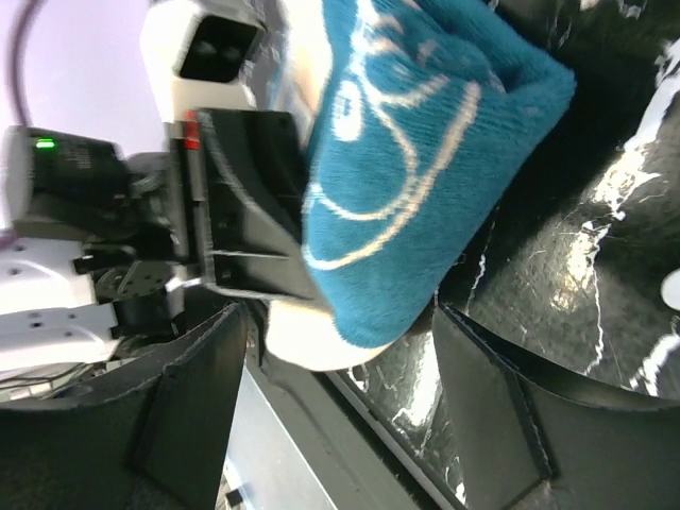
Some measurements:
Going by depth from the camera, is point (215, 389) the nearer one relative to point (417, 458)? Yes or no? Yes
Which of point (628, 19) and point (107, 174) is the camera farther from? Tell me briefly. Point (107, 174), by depth.
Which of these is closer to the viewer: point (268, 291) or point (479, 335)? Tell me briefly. Should be point (479, 335).
